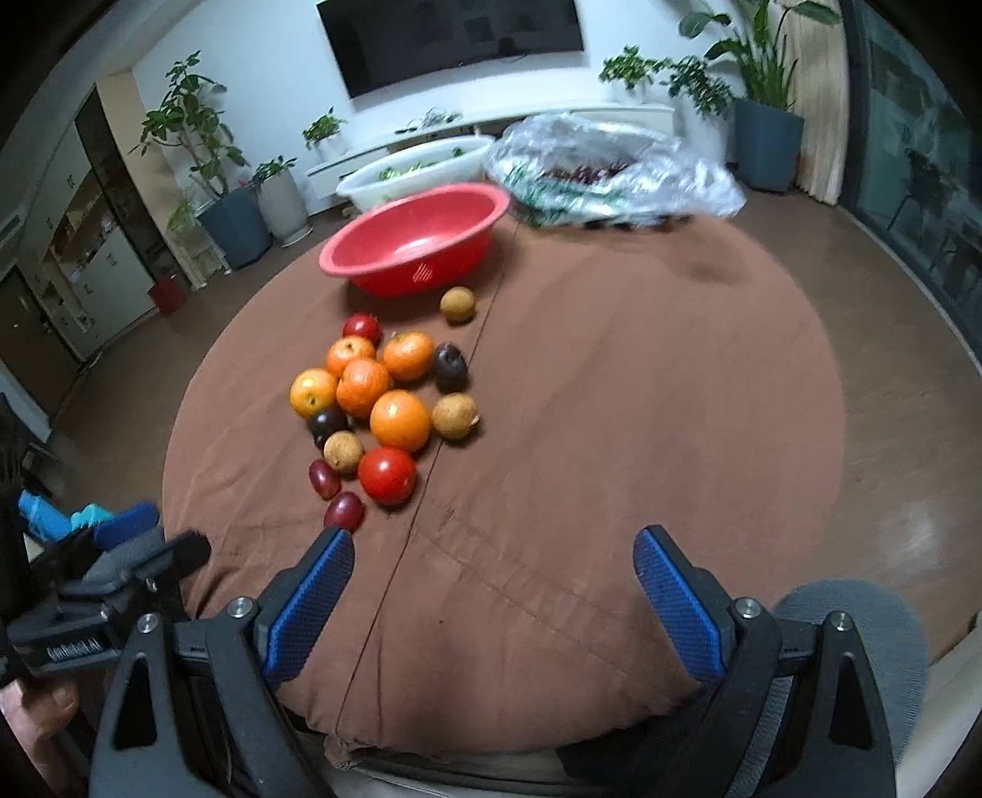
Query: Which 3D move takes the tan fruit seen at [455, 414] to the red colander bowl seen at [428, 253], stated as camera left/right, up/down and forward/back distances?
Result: Left by 29 mm, then up by 129 mm, then forward by 56 mm
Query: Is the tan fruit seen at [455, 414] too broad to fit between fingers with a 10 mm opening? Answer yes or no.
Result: Yes
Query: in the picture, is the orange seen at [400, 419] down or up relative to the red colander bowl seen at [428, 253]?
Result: Down
